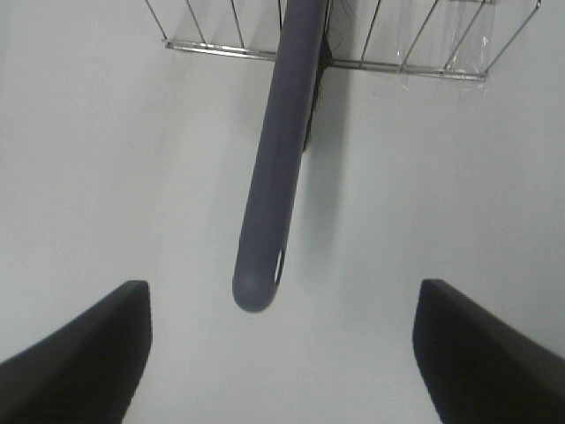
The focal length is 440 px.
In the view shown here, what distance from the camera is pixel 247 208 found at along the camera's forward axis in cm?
26.8

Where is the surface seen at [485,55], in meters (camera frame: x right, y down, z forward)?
(0.187, -0.131, 0.412)

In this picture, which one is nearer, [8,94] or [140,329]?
[140,329]

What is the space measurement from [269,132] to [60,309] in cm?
25.3

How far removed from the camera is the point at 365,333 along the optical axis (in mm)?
374

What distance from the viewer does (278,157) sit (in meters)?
0.268

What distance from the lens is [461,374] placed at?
3.78 inches

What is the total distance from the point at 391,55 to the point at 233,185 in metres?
0.192

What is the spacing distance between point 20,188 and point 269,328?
0.257 meters

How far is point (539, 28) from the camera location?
414 millimetres

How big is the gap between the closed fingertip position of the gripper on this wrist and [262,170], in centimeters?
15.7

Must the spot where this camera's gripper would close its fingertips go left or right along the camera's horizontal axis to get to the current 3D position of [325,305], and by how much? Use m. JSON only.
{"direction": "right", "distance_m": 0.036}

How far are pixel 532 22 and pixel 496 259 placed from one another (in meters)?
0.224

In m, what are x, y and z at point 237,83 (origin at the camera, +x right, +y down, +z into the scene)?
(-0.042, -0.106, 0.415)

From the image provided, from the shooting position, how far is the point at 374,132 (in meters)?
0.404

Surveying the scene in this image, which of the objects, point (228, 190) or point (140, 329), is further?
point (228, 190)

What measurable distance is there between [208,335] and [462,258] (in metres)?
0.227

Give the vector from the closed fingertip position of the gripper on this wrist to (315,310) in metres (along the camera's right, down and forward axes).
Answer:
(0.028, 0.066, 0.259)

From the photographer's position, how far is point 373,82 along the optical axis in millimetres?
412

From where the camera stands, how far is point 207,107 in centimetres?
41.2

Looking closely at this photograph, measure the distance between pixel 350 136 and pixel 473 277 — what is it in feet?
0.532

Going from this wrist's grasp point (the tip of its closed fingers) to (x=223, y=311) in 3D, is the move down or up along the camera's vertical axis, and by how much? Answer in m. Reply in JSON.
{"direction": "down", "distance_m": 0.067}

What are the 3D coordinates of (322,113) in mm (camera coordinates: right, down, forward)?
(37, -77, 409)

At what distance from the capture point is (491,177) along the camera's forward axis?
15.49 inches
